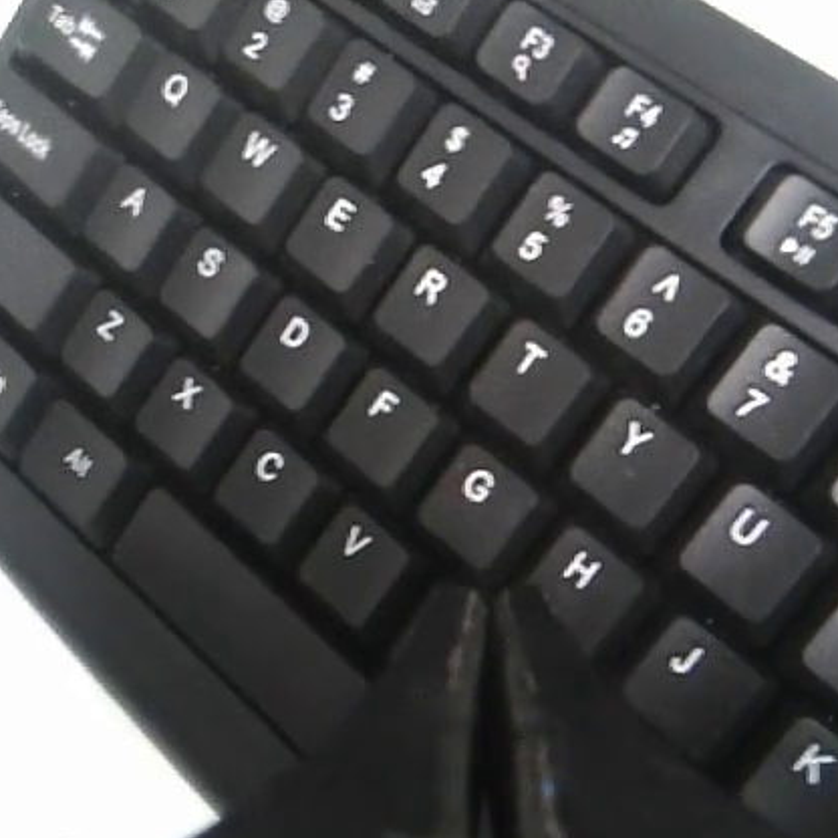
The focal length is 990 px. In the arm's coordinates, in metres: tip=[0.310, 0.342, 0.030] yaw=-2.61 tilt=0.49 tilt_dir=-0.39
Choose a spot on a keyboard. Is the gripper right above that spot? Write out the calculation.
Keyboard: pixel (278, 311)
Where the gripper would land: (532, 675)
Error right in the image ~ -0.042 m
Error up in the image ~ 0.054 m
Image right, in the arm's axes = (cos(yaw), sin(yaw)) = (cos(-2.61), sin(-2.61)) = (-0.862, -0.507)
Image up, in the arm's axes = (-sin(yaw), cos(yaw)) = (0.507, -0.862)
Move = error right * image right + error up * image up = -0.042 * (-0.862, -0.507) + 0.054 * (0.507, -0.862) = (0.064, -0.025) m
New position = tip + move = (0.310, 0.342) + (0.064, -0.025) = (0.374, 0.317) m
Distance to move = sqrt(0.064**2 + (-0.025)**2) = 0.069 m
Lined up (within 0.02 m)? 0.069 >= 0.02, so no
